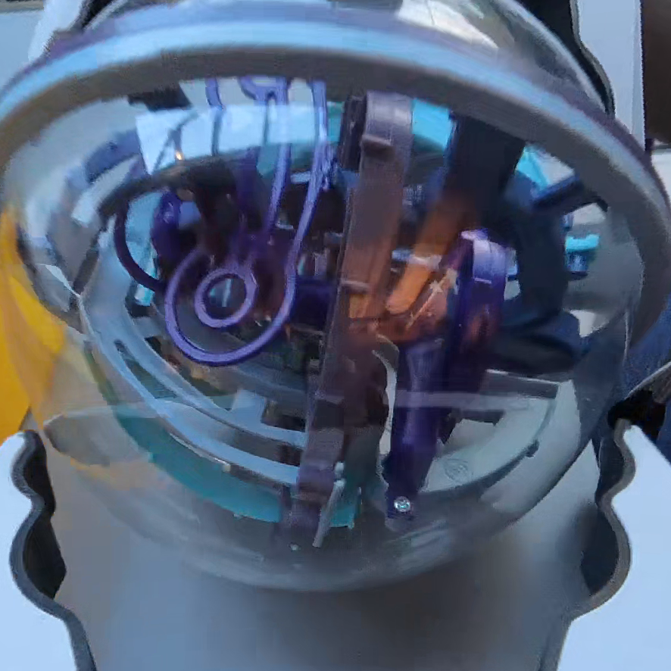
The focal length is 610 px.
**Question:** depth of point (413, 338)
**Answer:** 111 mm

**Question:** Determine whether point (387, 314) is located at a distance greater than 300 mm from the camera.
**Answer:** No

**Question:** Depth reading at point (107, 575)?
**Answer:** 201 mm

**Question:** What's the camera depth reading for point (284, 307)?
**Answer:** 109 mm

